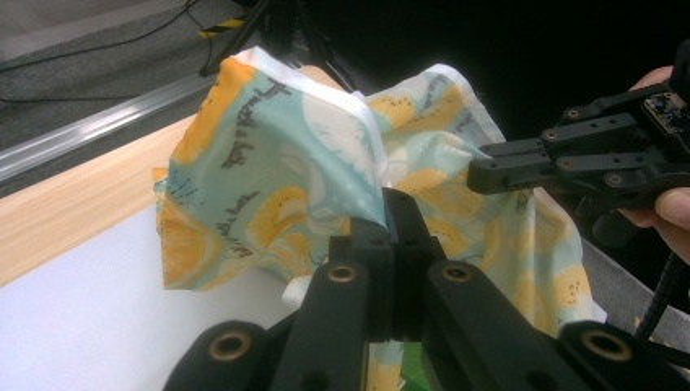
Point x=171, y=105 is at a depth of 131.4 cm.
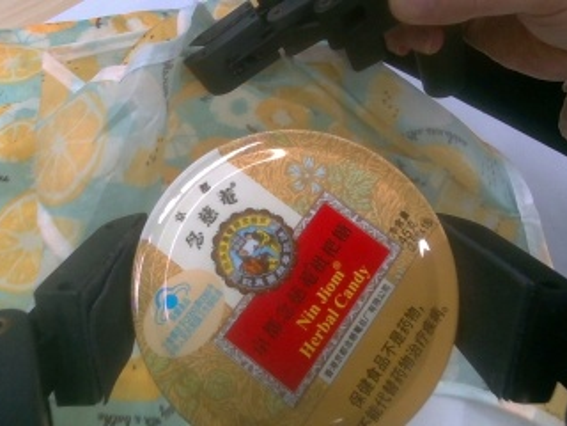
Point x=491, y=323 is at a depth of 7.8 cm.
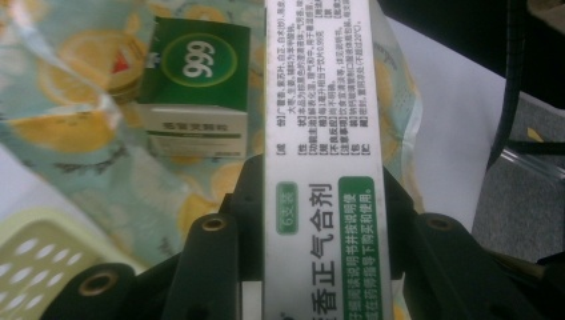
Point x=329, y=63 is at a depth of 6.8 cm.
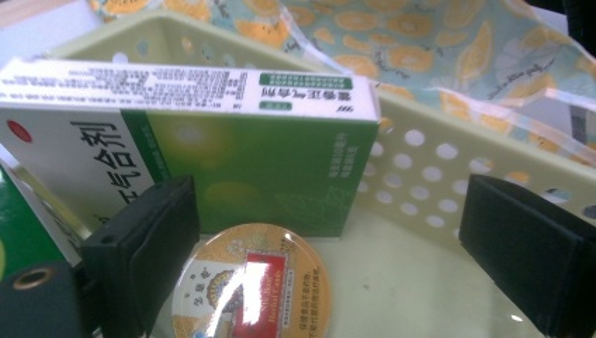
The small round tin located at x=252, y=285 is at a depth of 13.7 cm.
